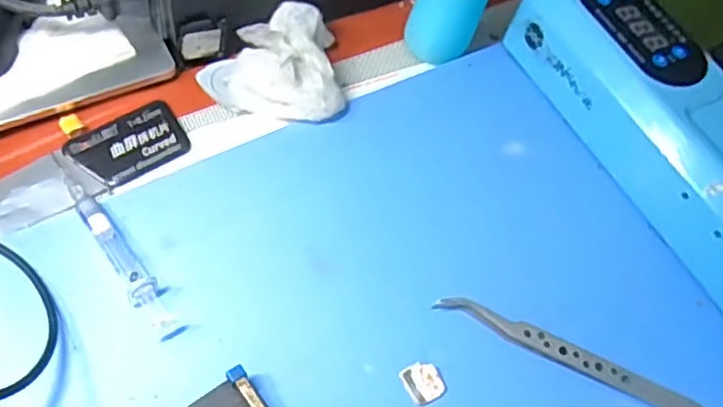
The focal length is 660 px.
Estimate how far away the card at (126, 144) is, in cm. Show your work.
Opposite edges: (77, 165), (177, 118)
Physical size ~ 5.5 cm
Size in pixels = sqrt((177 - 77)**2 + (165 - 118)**2) = 110 px
Distance = focal length * physical size / size in pixels = 660 * 5.5 / 110 = 33.0 cm
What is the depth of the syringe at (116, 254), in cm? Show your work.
Opposite edges: (59, 153), (166, 338)
Physical size ~ 9.6 cm
Size in pixels = sqrt((166 - 59)**2 + (338 - 153)**2) = 214 px
Distance = focal length * physical size / size in pixels = 660 * 9.6 / 214 = 29.6 cm
